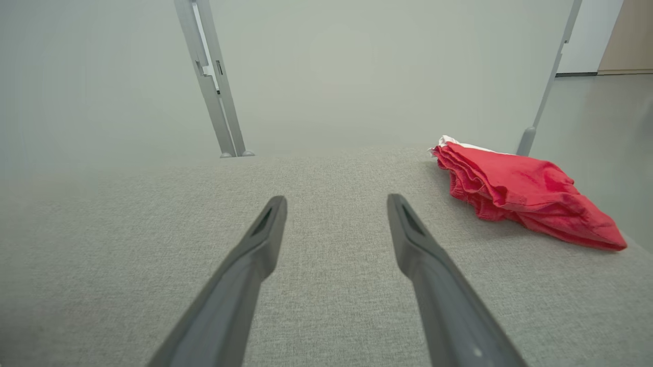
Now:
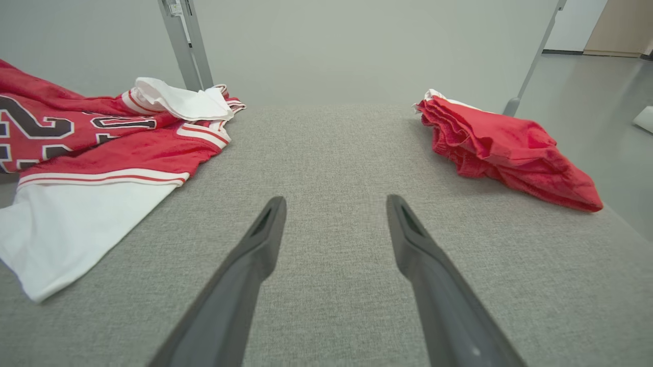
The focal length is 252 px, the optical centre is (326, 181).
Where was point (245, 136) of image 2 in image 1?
[274, 187]
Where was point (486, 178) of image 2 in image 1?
[506, 220]
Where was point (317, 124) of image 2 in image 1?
[338, 171]
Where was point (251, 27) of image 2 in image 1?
[273, 81]
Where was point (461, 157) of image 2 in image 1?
[480, 201]
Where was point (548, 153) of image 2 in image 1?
[563, 197]
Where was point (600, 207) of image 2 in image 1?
[624, 246]
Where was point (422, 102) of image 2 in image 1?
[437, 147]
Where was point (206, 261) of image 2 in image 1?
hidden
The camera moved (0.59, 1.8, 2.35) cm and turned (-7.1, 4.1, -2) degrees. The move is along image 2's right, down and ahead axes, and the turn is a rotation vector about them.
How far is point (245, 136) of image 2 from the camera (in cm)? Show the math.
Match in image 1: (274, 187)
Lens distortion: small
Without the rotation = (274, 187) rotated by (7.1, -4.1, 2) degrees = (255, 153)
Parallax in y = 153 − 136 = 17 px
Pixels from centre = 153 − 181 = -28 px
Depth = (focal length × move down − pixels from centre × move ahead) ÷ parallax = (252 × 1.8 − (-28) × 2.35) ÷ 17 = (453.6 − (-65.8)) ÷ 17 = 519.4 ÷ 17 = 30.6 cm
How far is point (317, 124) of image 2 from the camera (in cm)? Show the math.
Match in image 1: (338, 171)
Lens distortion: small
Without the rotation = (338, 171) rotated by (7.1, -4.1, 2) degrees = (321, 140)
Parallax in y = 140 − 124 = 16 px
Pixels from centre = 140 − 181 = -41 px
Depth = (focal length × move down − pixels from centre × move ahead) ÷ parallax = (252 × 1.8 − (-41) × 2.35) ÷ 16 = (453.6 − (-96.35)) ÷ 16 = 549.95 ÷ 16 = 34.4 cm
